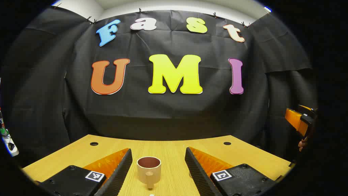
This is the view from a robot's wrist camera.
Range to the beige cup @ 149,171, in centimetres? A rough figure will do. 23
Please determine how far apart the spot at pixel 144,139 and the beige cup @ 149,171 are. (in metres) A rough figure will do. 0.42
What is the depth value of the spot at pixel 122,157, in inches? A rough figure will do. 4
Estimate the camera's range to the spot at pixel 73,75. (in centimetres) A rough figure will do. 54
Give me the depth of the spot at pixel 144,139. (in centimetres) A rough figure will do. 62
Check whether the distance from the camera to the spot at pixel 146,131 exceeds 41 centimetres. Yes
